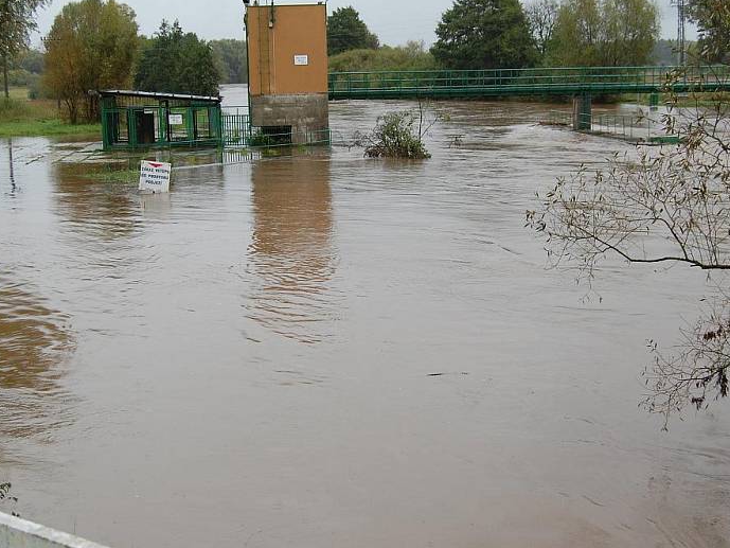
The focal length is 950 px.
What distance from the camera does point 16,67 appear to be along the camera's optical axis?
40.7 meters

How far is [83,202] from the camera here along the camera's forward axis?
24.5 metres

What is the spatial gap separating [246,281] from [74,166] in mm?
21326

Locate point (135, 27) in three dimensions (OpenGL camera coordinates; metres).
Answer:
(-17.25, 18.52, -71.33)

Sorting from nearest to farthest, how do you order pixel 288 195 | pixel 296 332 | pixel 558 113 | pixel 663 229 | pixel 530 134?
pixel 296 332 < pixel 663 229 < pixel 288 195 < pixel 530 134 < pixel 558 113

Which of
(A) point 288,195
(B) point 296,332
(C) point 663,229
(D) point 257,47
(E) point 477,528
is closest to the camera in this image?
(E) point 477,528

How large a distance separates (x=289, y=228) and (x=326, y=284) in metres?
5.66

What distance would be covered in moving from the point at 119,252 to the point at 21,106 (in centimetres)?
5797

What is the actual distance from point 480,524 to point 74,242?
13.4m

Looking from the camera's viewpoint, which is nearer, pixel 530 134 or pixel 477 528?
pixel 477 528

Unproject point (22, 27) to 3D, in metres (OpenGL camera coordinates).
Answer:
(-11.78, 8.50, -32.67)

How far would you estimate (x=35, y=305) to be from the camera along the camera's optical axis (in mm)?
13290

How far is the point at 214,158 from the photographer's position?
36.1 m

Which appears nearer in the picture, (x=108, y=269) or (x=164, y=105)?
(x=108, y=269)

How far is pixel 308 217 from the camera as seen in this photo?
847 inches

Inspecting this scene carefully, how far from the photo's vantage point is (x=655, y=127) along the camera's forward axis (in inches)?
2115

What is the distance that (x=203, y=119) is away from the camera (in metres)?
48.6

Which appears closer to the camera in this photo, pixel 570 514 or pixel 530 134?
pixel 570 514

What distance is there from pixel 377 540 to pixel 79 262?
36.1 ft

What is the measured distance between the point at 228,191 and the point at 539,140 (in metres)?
24.9

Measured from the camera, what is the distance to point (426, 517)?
23.8ft

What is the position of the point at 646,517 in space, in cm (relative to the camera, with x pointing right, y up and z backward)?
(217, -187, -739)

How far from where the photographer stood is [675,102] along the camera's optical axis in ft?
24.2
